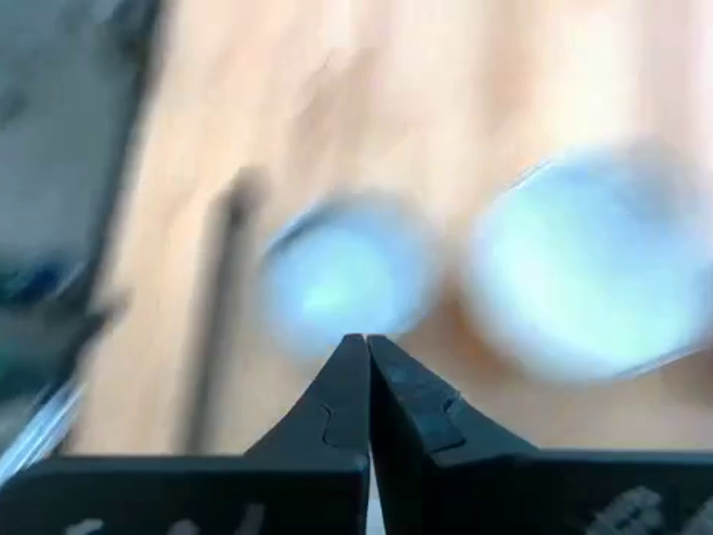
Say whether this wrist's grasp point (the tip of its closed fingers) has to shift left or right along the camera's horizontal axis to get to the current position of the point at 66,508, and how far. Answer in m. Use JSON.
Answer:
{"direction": "left", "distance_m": 0.024}

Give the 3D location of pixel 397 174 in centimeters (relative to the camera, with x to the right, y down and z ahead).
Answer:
(3.3, -7.7, 40.3)

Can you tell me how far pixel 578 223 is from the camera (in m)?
0.24

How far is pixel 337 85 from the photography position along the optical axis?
42.2cm

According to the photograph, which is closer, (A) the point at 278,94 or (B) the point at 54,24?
(A) the point at 278,94

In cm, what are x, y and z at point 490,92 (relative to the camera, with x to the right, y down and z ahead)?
(11.2, -14.6, 41.2)

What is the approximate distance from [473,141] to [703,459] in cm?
39.1

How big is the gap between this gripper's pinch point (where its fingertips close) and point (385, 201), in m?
0.30

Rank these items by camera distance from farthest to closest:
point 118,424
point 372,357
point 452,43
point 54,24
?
1. point 54,24
2. point 452,43
3. point 118,424
4. point 372,357

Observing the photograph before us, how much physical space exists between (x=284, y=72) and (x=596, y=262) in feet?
1.03

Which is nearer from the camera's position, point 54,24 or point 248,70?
point 248,70

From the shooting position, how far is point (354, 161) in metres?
0.41

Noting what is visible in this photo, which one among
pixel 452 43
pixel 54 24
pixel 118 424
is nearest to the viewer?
pixel 118 424

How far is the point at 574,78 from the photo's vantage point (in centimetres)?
41.1

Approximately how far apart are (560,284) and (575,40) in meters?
0.28

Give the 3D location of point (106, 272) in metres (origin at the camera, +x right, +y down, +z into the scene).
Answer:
(-0.214, 0.004, 0.397)

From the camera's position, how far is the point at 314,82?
0.42 meters

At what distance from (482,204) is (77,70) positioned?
56.91 inches

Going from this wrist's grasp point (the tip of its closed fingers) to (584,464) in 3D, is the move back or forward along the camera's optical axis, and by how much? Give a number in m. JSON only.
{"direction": "back", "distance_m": 0.073}

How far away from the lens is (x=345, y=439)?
62mm

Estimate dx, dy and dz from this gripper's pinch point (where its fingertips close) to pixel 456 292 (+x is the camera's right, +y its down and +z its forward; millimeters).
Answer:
(74, 0, 270)

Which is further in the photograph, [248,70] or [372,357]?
[248,70]

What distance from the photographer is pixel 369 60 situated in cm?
42.5

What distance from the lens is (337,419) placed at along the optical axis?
0.218 ft

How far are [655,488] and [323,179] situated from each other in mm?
383

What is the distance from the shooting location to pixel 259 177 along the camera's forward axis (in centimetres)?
40.9

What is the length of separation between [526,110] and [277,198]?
8.61 inches
